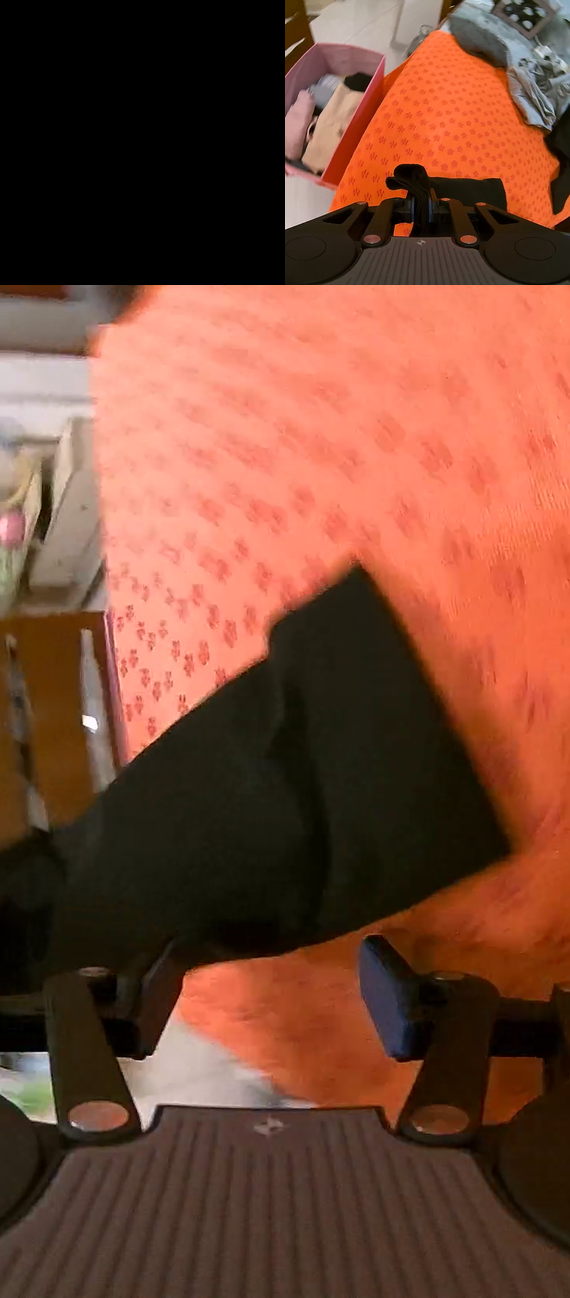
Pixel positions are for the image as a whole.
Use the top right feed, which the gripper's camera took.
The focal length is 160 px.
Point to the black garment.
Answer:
(469,191)

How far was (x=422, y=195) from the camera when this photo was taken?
0.381ft

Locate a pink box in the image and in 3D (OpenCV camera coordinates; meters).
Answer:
(353,123), at (-0.176, -0.048, 0.359)

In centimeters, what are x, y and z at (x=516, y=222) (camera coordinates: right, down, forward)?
(4.7, 4.1, 6.8)

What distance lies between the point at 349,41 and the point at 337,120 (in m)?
1.367

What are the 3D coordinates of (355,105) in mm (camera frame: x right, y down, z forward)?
(-213, -113, 441)

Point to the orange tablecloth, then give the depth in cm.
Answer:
(445, 109), 29.4 cm

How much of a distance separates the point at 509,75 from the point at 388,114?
12.53 inches

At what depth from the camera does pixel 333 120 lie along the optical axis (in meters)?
0.400

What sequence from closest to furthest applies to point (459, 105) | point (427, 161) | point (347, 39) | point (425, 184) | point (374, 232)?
point (374, 232) < point (425, 184) < point (427, 161) < point (459, 105) < point (347, 39)

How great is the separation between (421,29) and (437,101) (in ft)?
3.421

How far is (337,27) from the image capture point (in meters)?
1.289

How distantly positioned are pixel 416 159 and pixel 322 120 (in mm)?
318

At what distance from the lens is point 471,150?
28.5cm

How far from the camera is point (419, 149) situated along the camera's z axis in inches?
10.05

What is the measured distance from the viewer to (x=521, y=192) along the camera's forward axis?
294mm

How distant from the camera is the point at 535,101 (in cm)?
32.4

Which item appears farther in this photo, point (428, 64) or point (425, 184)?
point (428, 64)

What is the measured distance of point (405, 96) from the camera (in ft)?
0.904
